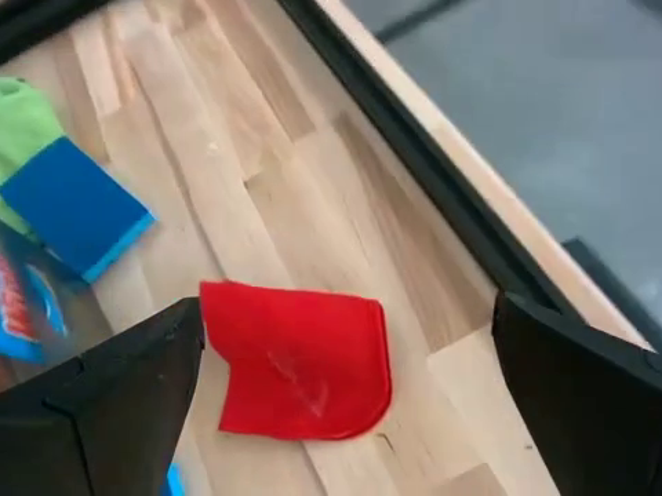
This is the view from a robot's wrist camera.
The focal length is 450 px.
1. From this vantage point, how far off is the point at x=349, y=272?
It's roughly 27.4 centimeters from the lens.
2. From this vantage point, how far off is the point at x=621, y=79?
It's roughly 125.5 centimeters from the lens.
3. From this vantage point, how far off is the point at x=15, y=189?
It's roughly 32.2 centimeters from the lens.
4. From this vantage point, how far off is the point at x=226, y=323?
It's roughly 23.9 centimeters from the lens.
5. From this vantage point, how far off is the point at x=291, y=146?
It's roughly 32.2 centimeters from the lens.
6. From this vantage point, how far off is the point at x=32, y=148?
It's roughly 33.6 centimeters from the lens.
